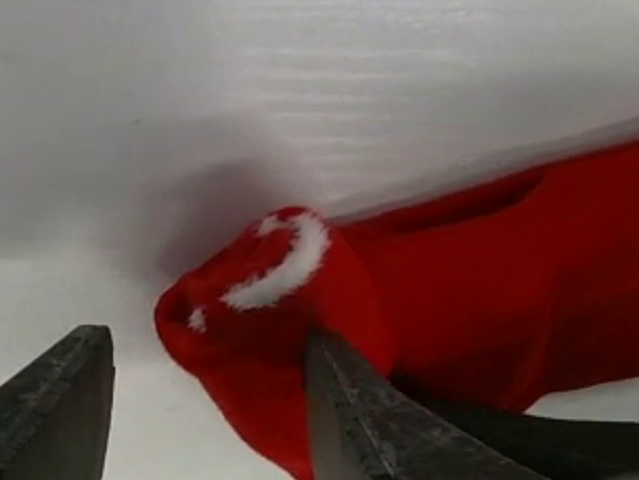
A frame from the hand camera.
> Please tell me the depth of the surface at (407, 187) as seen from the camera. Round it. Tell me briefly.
The surface at (407, 187) appears at a camera distance of 7 in.
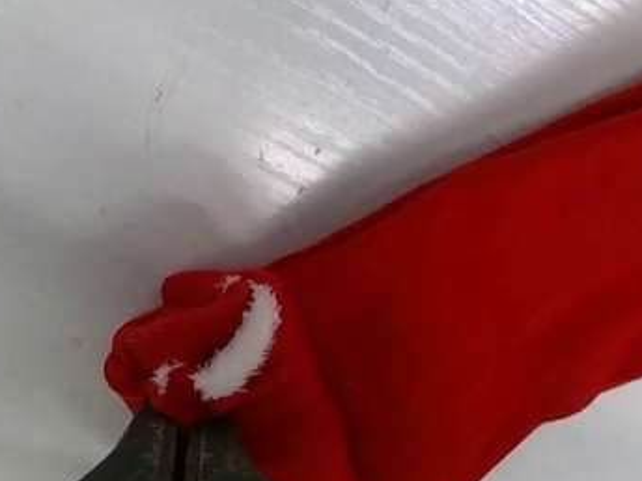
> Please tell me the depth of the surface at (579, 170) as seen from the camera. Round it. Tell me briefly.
The surface at (579, 170) appears at a camera distance of 6 in.
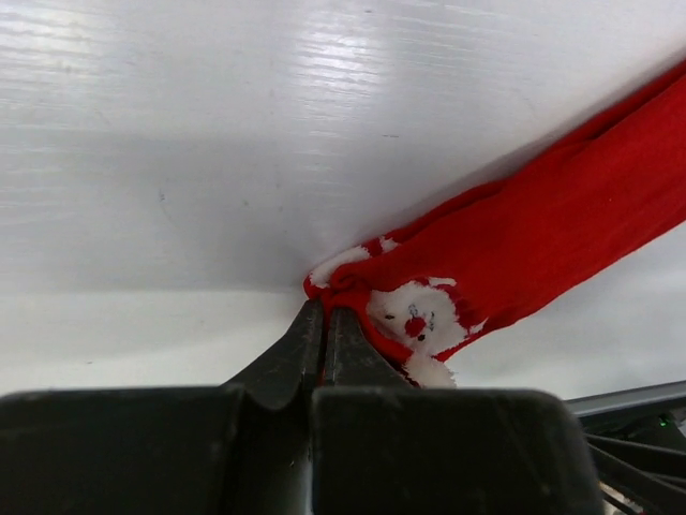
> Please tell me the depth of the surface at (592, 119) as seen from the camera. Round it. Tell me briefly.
The surface at (592, 119) appears at a camera distance of 5 in.
